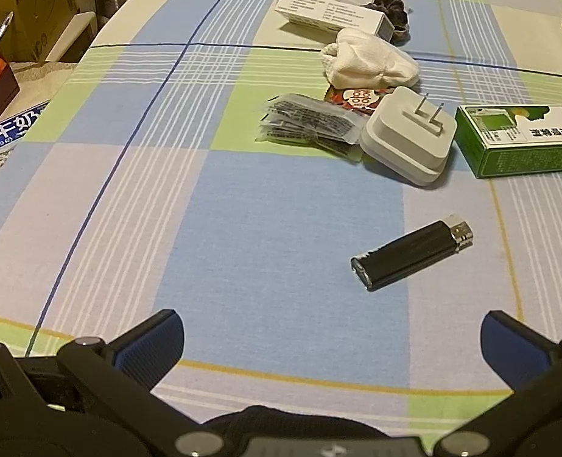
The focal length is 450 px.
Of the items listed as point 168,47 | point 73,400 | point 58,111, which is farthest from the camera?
point 168,47

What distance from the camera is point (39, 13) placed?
1.048 meters

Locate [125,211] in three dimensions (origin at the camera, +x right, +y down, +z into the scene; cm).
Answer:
(-11.0, -1.1, 31.1)

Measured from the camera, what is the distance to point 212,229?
0.977ft

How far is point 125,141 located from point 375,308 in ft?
0.796

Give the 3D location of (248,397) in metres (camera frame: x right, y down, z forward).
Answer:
(-0.018, 0.087, 0.225)

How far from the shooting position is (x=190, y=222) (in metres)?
0.303

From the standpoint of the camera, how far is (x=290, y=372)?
0.233 m

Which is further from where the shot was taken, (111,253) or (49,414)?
(111,253)

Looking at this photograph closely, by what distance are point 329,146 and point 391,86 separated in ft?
0.316

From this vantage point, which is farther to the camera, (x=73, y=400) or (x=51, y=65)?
(x=51, y=65)

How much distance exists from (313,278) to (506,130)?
18.4 centimetres

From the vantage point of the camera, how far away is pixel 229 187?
322 millimetres

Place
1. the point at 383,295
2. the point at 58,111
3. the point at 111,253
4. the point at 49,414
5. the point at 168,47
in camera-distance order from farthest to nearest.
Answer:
the point at 168,47
the point at 58,111
the point at 111,253
the point at 383,295
the point at 49,414

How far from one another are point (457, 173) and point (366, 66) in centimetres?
12.0

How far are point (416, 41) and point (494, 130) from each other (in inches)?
7.84

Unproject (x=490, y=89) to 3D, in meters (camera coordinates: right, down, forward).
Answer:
(0.203, -0.135, 0.398)

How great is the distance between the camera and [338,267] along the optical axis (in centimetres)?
27.4

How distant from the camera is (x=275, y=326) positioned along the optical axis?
0.251m

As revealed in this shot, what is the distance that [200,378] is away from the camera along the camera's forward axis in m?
0.233

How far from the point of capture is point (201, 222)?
30.3 cm

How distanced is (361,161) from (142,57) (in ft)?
0.907

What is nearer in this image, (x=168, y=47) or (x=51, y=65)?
(x=168, y=47)
